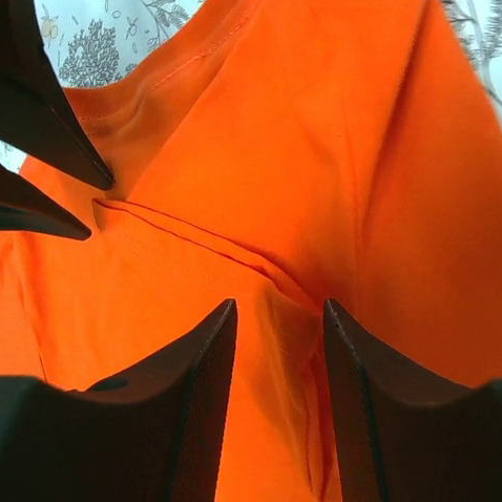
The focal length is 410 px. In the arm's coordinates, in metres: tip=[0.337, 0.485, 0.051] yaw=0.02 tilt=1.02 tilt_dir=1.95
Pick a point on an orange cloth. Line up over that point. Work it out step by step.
Orange cloth: pixel (307, 152)
Where the gripper would land: (309, 303)
Error right in the picture ≈ 0.001 m
Error up in the picture ≈ 0.062 m
Picture right, in the arm's axes = (cos(yaw), sin(yaw)) = (cos(0.02), sin(0.02)) = (1.000, 0.020)
Picture up, in the arm's axes = (-sin(yaw), cos(yaw)) = (-0.020, 1.000)
Move = error right × picture right + error up × picture up = 0.001 × (1.000, 0.020) + 0.062 × (-0.020, 1.000) = (0.000, 0.062) m
Target = tip + move = (0.337, 0.485) + (0.000, 0.062) = (0.337, 0.547) m
Length of the move = √(0.000² + 0.062²) = 0.062 m
Lined up to begin with (within 0.02 m)? 0.062 ≥ 0.02, so no
